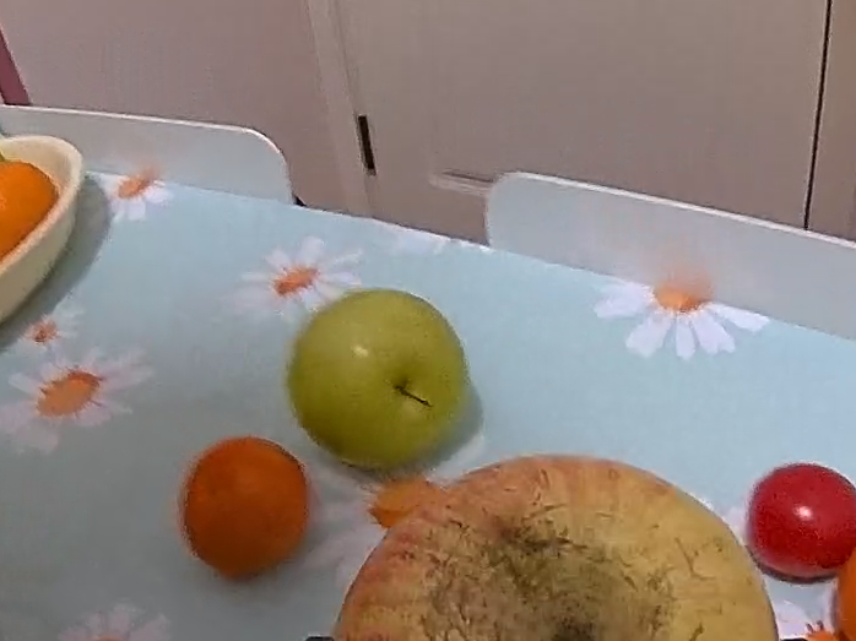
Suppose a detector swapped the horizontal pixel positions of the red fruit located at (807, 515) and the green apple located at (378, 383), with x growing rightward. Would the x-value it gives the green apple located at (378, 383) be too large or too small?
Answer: Too large.
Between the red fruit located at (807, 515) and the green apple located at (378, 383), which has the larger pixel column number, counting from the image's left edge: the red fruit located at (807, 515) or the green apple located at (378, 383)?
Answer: The red fruit.
